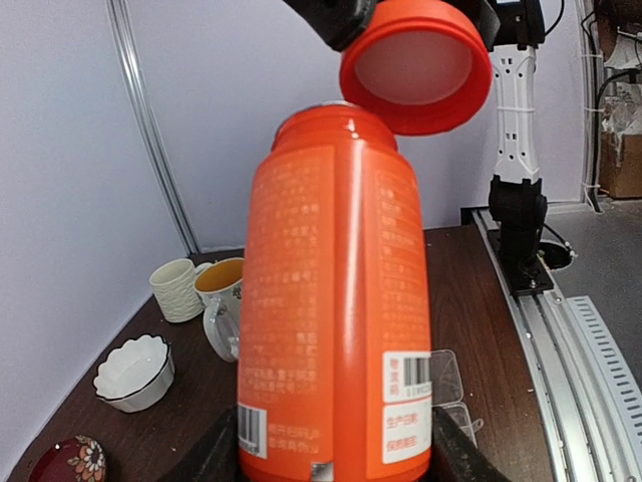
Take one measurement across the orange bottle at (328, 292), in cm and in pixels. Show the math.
Physical span ≈ 4.6 cm
Edge pixels: (244, 292), (426, 292)
Span in pixels = 426 - 244 = 182 px
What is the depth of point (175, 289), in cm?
54.5
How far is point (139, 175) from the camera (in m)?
0.731
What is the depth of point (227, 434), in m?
0.077
